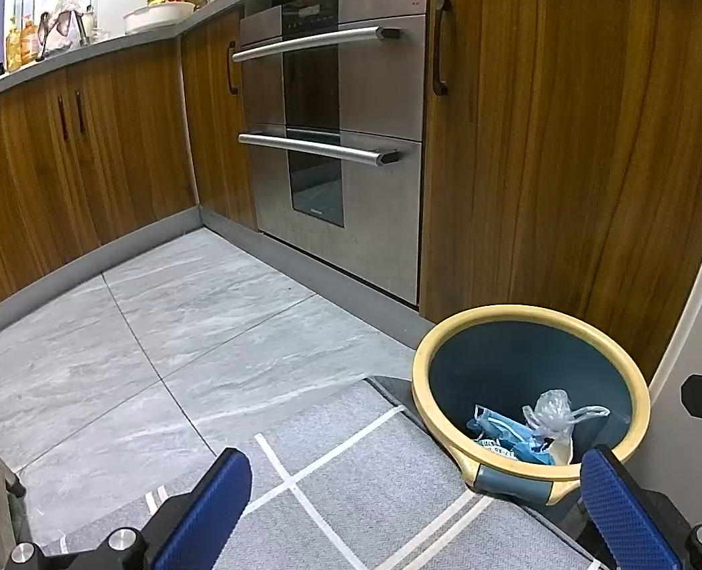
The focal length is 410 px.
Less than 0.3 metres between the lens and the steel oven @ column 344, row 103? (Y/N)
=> N.
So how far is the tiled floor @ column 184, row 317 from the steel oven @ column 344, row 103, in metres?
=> Close to 0.666 metres.
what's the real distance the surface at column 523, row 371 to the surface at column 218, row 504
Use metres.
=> About 0.507 metres, straight-line.
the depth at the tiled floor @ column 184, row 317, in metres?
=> It's about 1.024 metres away.
